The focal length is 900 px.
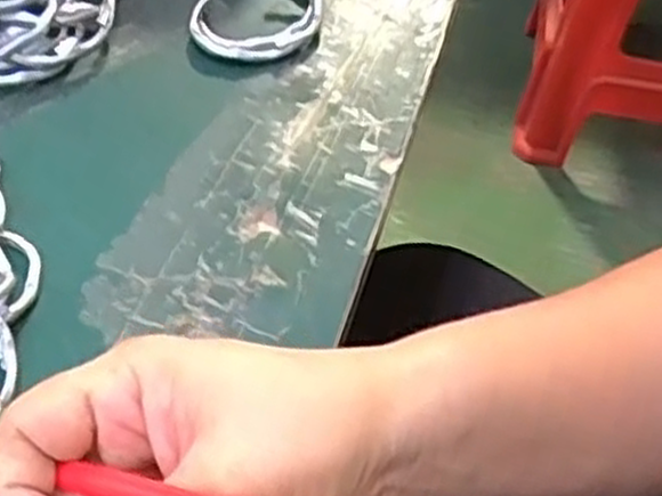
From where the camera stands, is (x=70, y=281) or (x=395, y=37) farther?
(x=395, y=37)

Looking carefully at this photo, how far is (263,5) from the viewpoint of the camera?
1.555 ft

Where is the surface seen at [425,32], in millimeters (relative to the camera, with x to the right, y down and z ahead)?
(47, -110, 466)

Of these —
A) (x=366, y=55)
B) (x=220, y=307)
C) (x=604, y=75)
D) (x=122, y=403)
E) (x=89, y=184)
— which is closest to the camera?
(x=122, y=403)

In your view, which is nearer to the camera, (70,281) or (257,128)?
(70,281)

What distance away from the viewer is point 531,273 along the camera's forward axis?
4.378ft

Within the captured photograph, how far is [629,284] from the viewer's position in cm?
31.3

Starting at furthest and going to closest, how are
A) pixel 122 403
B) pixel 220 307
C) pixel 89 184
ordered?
1. pixel 89 184
2. pixel 220 307
3. pixel 122 403

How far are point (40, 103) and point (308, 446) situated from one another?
0.865ft

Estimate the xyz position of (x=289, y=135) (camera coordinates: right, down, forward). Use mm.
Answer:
(-19, -52, 413)

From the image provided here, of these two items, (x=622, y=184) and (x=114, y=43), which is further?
(x=622, y=184)

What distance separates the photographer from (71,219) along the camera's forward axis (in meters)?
0.378

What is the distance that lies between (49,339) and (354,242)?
0.130 m

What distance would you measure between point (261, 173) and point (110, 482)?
19.7 centimetres

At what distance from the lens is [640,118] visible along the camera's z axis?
1.349 metres

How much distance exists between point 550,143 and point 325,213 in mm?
1094

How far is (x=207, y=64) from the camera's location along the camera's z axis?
0.443m

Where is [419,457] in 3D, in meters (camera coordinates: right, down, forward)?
(0.025, 0.059, 0.255)

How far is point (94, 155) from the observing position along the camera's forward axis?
40.4 cm

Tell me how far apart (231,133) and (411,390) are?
0.194 meters

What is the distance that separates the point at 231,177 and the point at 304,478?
0.195 m

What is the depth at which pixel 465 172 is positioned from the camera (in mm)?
1387

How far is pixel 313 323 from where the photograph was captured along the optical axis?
1.150ft
